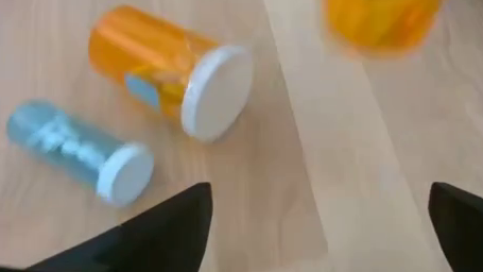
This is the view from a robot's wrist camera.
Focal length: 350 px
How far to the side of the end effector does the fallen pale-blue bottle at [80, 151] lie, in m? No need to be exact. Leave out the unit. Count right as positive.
-0.10

